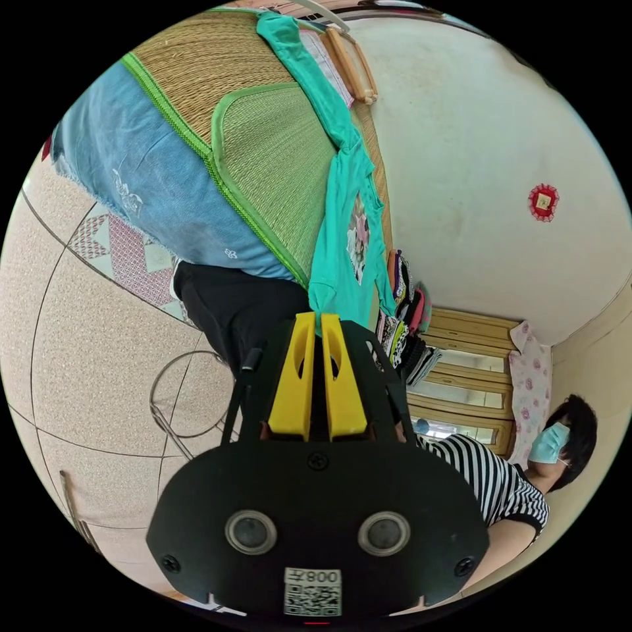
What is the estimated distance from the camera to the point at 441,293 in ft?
6.875

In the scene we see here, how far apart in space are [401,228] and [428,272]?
2.250ft

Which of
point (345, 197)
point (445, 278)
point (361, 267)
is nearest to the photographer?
point (345, 197)

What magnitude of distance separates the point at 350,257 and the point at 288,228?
0.383m

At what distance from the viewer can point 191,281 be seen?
457mm

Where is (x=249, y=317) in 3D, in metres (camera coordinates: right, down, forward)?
(-0.141, -0.008, 0.364)

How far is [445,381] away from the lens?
6.388 ft

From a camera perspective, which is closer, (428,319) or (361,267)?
(361,267)

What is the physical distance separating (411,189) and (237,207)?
1.433m

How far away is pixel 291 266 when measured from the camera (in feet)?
1.233

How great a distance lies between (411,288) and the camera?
140.9cm

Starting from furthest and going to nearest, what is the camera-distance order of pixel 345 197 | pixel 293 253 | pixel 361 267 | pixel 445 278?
pixel 445 278
pixel 361 267
pixel 345 197
pixel 293 253

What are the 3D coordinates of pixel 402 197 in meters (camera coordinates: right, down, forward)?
(0.666, -0.978, 1.184)

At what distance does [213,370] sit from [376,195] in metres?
1.380

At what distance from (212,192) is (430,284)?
2.413 meters

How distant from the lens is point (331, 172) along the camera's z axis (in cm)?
44.1

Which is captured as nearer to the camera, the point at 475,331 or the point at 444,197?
the point at 444,197

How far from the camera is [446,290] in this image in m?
2.005

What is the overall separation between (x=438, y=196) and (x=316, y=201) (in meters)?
1.269

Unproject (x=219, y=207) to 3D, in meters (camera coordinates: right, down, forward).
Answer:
(-0.161, -0.185, 0.241)

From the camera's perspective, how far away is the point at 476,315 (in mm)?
2075

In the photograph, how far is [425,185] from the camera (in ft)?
3.273
